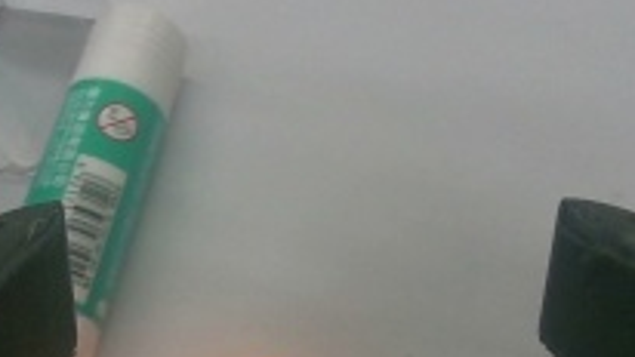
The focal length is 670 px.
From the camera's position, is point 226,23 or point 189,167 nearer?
point 189,167

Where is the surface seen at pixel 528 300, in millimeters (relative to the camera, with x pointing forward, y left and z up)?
(151, -47, -27)

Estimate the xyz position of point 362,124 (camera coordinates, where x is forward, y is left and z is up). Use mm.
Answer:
(180, -11, 14)

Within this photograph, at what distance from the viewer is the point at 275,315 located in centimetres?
15.0

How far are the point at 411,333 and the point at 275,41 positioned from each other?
0.314 feet

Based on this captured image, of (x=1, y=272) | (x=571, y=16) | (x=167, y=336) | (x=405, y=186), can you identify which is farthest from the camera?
(x=571, y=16)

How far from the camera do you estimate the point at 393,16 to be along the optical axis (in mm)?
202

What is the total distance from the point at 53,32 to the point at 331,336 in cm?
12.5

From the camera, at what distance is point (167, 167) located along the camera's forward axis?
0.17 m

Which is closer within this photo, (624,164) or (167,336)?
(167,336)

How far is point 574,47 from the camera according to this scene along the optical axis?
0.19 meters

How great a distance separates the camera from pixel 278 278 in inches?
6.14

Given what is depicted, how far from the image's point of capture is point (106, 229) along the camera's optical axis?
14.3 cm

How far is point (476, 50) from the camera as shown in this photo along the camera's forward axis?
19.4 centimetres

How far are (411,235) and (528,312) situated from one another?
3.1 cm

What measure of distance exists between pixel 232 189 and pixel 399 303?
0.05 metres

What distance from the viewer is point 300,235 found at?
0.532ft

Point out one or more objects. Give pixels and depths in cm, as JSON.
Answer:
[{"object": "glue stick", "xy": [109, 167], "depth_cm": 14.8}]
